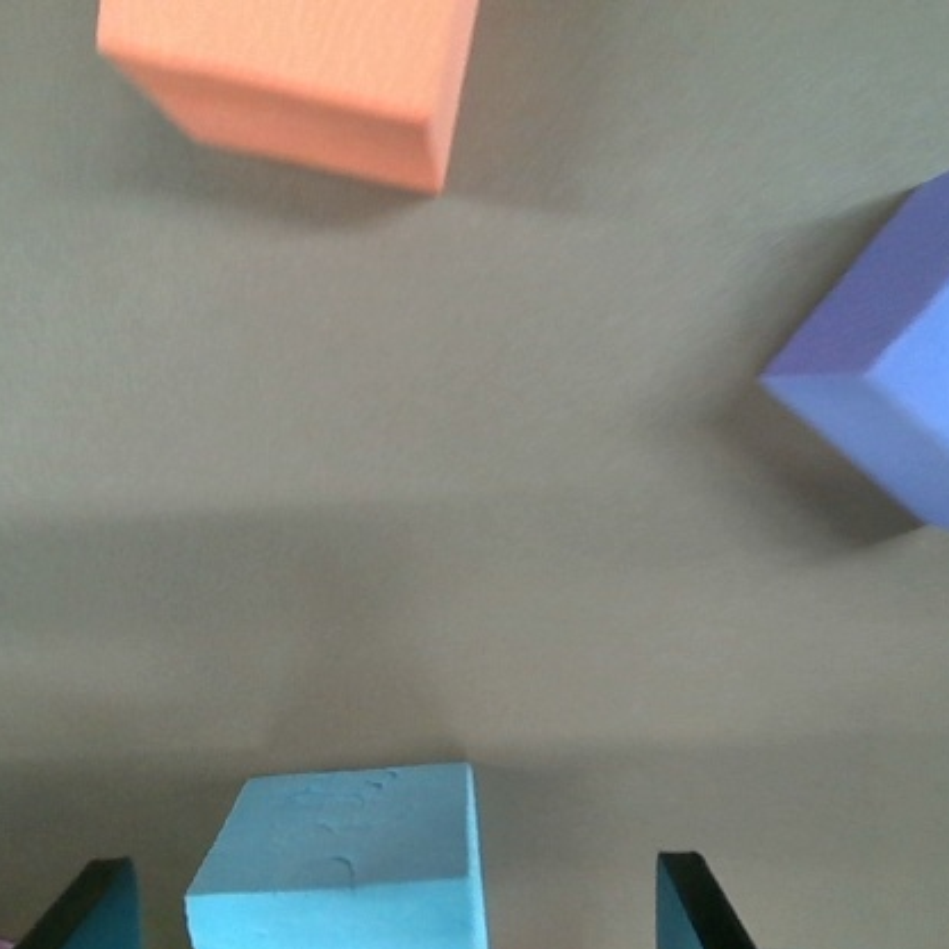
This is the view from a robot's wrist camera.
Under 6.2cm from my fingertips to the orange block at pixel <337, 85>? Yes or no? No.
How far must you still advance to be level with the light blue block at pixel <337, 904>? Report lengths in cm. 1.3
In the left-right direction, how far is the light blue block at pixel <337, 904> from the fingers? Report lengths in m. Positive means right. -0.013
